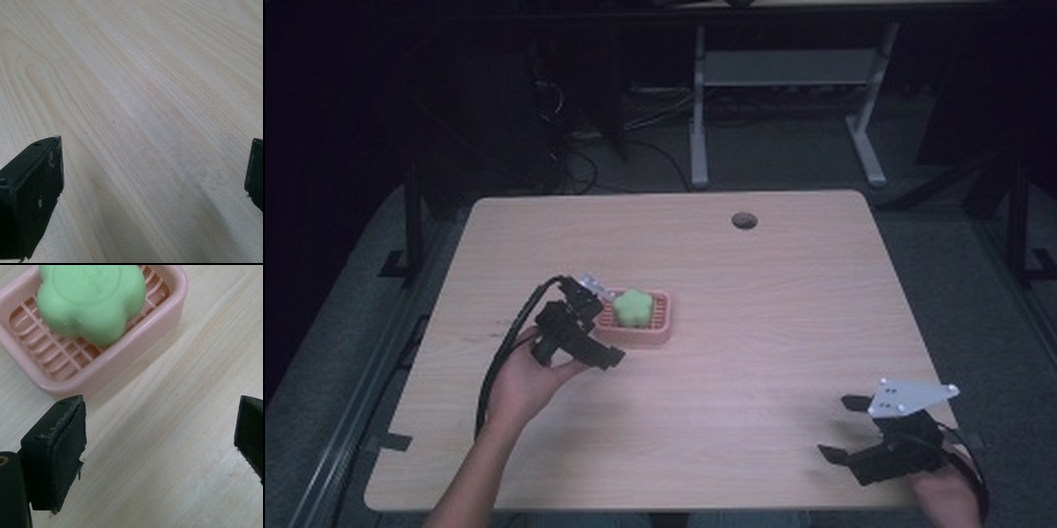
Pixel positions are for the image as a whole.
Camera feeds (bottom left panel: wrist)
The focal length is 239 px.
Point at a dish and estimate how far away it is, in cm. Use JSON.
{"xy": [72, 381], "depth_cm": 14.1}
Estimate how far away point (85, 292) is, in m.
0.130
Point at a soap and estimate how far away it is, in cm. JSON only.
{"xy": [91, 299], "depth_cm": 13.0}
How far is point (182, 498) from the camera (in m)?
0.162
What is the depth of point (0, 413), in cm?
16.9
